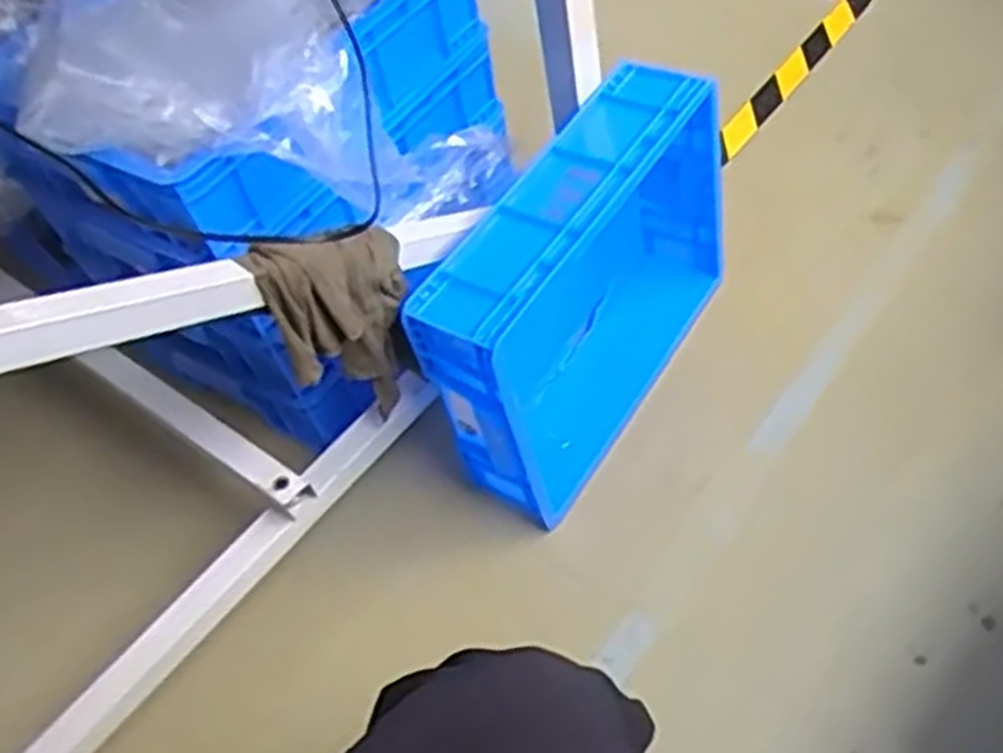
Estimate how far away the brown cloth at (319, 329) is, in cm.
86.2
